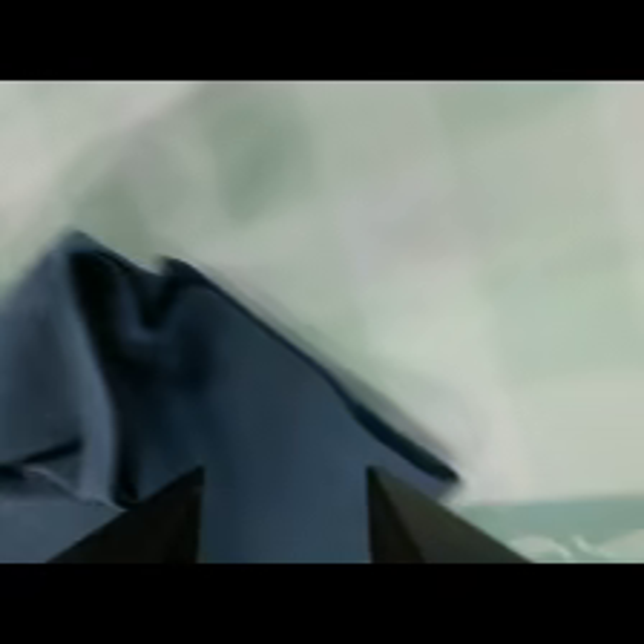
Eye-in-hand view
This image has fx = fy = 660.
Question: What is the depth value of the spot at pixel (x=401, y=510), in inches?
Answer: About 6.4 in.

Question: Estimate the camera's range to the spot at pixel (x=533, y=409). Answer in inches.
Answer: About 8.4 in.

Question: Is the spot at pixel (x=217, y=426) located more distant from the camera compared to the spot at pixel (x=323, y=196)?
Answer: Yes.

